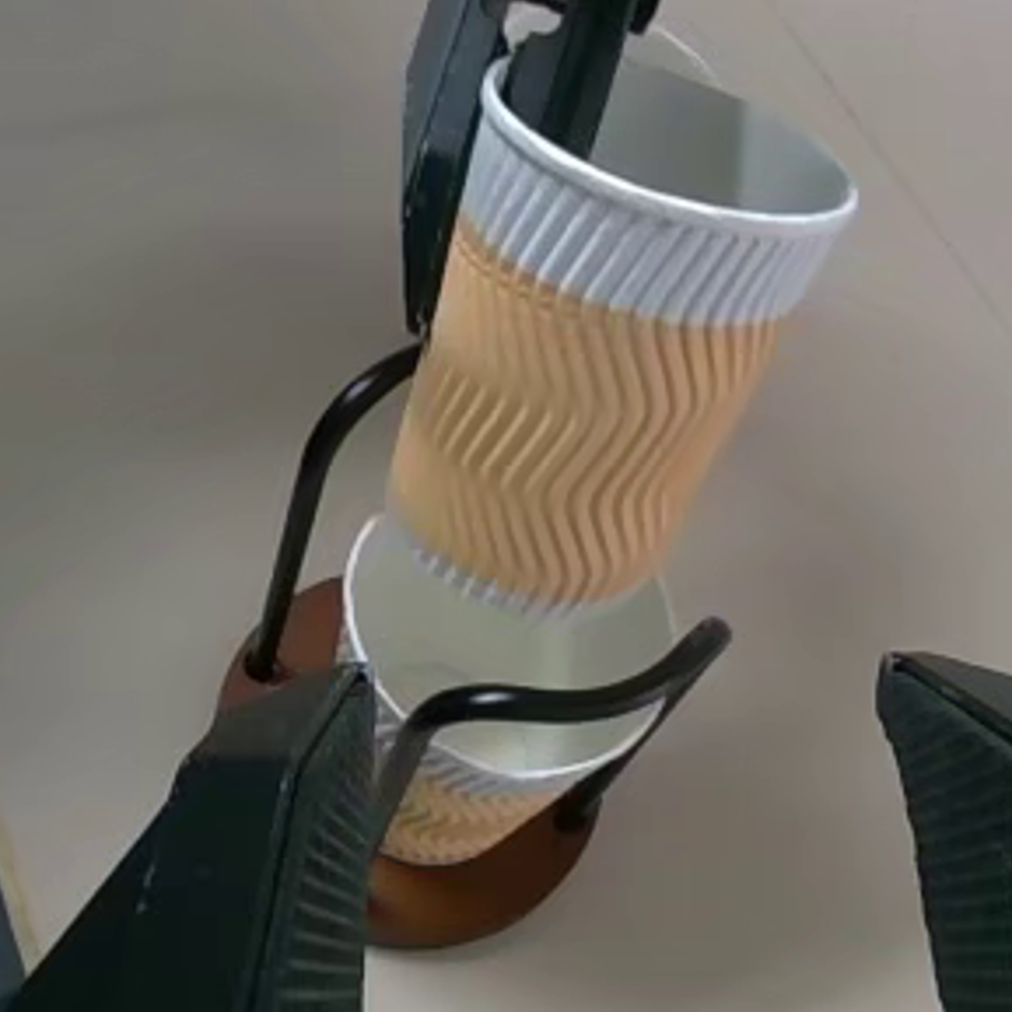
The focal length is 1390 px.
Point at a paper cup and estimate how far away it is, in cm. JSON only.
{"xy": [625, 278], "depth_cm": 21.2}
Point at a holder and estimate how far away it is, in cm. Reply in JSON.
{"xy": [421, 905], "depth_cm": 33.2}
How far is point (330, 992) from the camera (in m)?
0.075
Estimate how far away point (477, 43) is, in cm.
25.3
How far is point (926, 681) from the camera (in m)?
0.097
